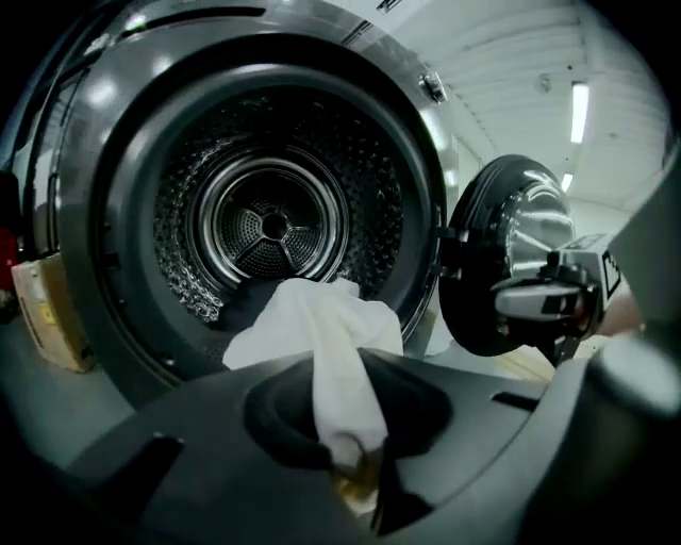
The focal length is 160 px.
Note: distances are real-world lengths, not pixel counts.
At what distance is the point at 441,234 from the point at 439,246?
0.022m

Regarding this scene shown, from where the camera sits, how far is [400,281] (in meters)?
0.303

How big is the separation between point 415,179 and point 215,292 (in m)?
0.626

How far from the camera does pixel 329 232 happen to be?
2.132 feet

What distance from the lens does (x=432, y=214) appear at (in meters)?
0.247

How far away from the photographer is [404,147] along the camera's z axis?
0.608 feet

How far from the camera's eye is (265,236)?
0.551 meters

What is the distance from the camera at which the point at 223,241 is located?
19.14 inches

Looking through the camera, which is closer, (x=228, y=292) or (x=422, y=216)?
(x=422, y=216)

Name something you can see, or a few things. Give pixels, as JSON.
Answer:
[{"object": "white cloth", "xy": [319, 341]}]

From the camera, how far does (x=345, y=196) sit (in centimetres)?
59.5

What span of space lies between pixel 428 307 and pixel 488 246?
169 millimetres

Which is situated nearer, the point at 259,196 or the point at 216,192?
the point at 216,192

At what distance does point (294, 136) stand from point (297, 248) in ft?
1.337

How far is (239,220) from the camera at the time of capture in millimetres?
494

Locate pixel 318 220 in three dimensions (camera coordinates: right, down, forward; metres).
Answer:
(-0.089, -0.201, 0.630)

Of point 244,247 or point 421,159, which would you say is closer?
point 421,159

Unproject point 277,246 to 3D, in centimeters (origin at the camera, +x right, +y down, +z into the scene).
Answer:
(-24.1, -9.1, 58.1)
